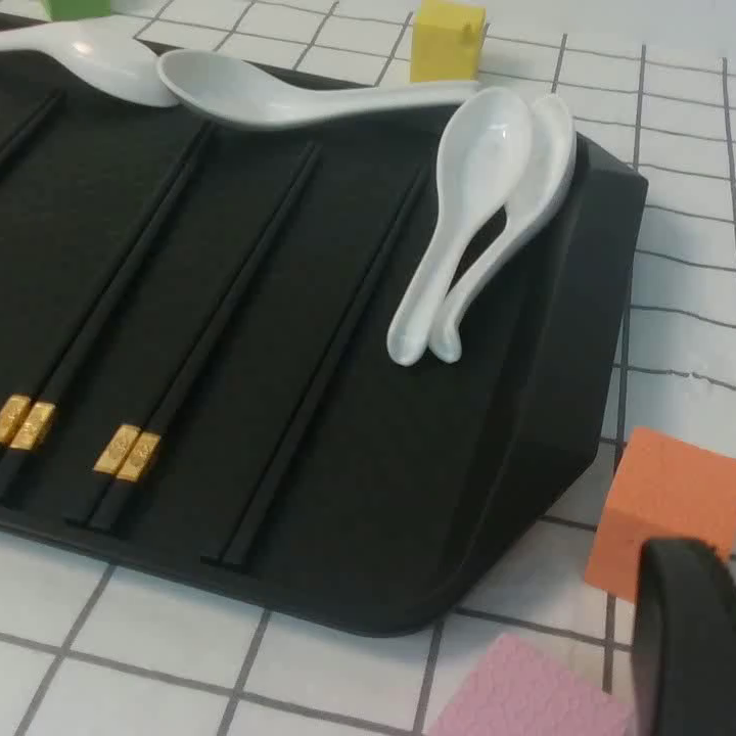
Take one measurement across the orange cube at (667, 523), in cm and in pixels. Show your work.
Real span ≈ 3.7 cm
Edge pixels: (605, 503), (734, 546)
Span in pixels = √((734 − 605)² + (546 − 503)²) = 136 px
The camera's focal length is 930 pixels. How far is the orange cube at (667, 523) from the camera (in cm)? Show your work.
Depth = focal length × real span ÷ span in pixels = 930 × 3.7 ÷ 136 = 25.3 cm
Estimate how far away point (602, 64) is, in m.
0.57
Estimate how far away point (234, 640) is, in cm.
26.4
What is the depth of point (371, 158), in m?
0.46
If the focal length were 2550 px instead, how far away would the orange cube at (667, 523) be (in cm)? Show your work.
Depth = focal length × real span ÷ span in pixels = 2550 × 3.7 ÷ 136 = 69.4 cm
